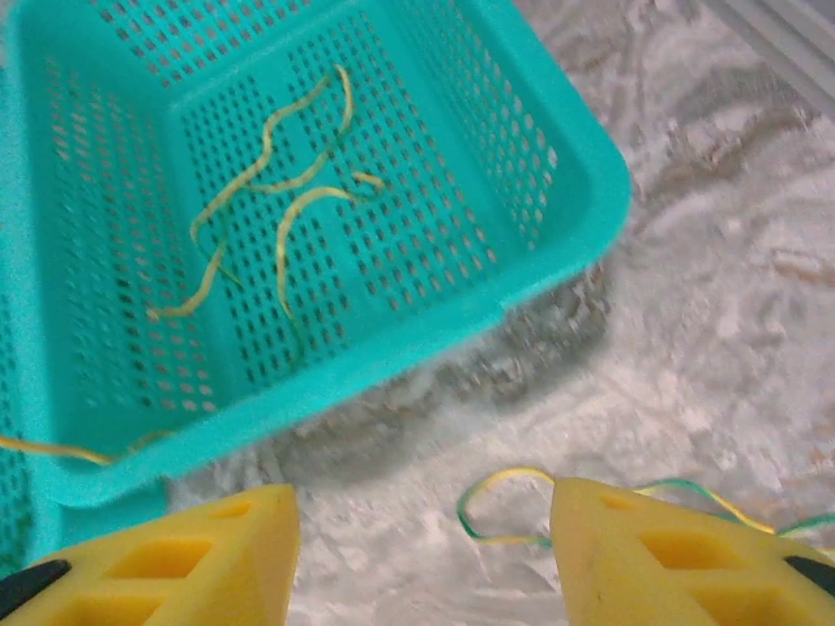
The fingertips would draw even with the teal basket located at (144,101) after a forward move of 35.4 cm.
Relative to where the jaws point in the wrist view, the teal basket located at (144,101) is 5.4 cm up.
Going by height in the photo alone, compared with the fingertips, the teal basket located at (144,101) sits higher.
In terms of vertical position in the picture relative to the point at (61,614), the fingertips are further up.
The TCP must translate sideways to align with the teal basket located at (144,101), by 21.2 cm left.
